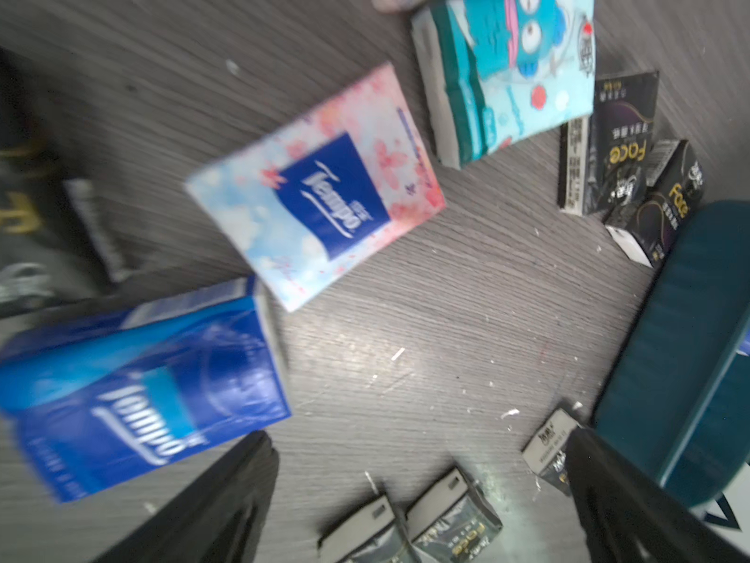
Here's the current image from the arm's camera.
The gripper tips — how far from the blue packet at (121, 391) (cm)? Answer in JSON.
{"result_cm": 9}

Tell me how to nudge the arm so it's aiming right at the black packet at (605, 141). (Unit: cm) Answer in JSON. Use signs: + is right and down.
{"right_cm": 10, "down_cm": -7}

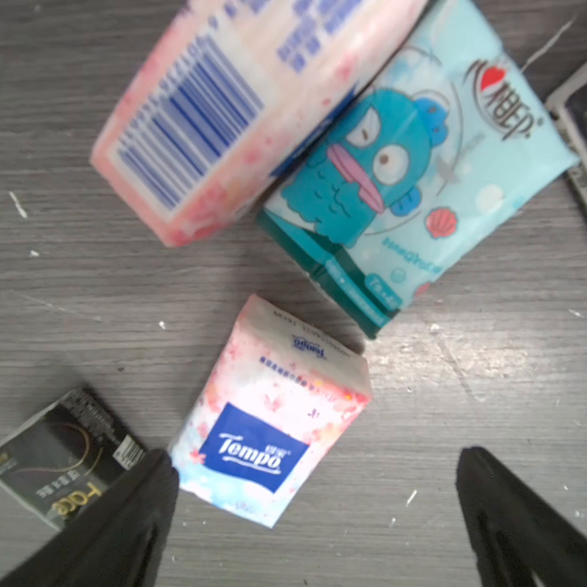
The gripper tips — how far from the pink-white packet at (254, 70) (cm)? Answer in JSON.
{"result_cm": 9}

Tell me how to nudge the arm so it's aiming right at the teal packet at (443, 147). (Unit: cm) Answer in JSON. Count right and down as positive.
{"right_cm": 3, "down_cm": -8}

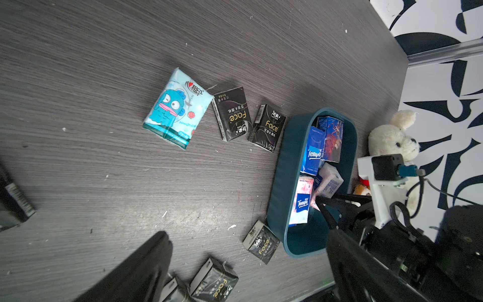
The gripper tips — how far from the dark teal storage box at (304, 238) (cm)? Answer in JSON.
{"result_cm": 30}

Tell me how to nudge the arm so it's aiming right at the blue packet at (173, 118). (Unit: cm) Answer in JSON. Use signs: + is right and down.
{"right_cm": -8, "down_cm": -3}

